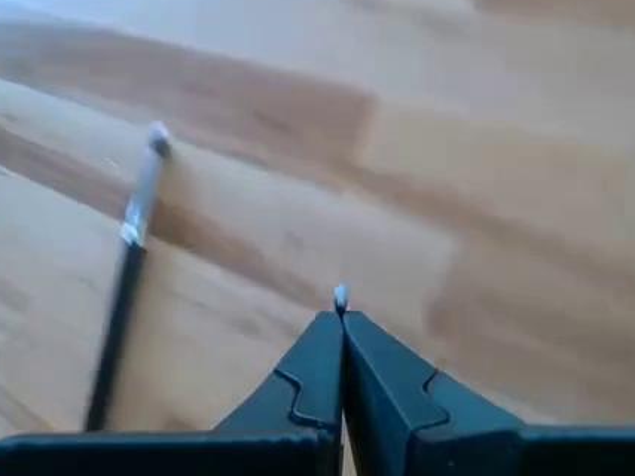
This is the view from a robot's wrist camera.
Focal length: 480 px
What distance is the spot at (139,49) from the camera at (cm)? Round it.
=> 24
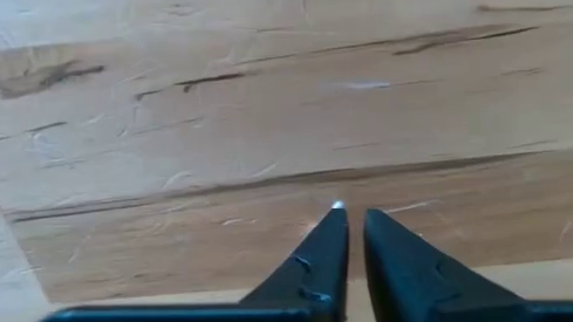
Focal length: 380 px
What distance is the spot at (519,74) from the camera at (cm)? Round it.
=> 10
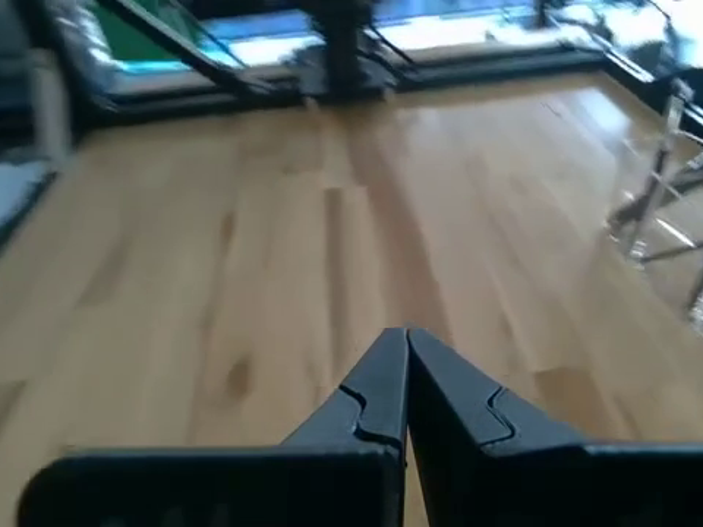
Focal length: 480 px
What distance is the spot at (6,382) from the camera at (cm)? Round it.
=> 35
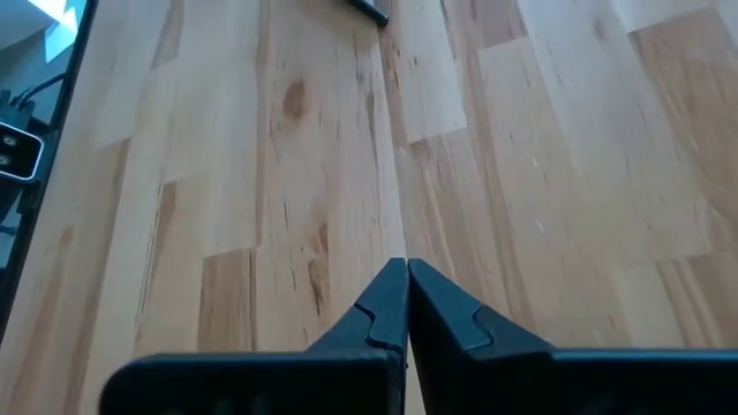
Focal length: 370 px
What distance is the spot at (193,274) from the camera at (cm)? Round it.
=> 24
